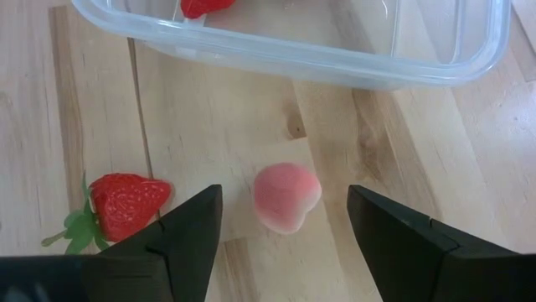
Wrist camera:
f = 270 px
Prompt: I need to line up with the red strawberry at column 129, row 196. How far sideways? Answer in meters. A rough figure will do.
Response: left 0.07 meters

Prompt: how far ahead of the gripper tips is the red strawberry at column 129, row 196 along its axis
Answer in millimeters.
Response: about 9 millimeters

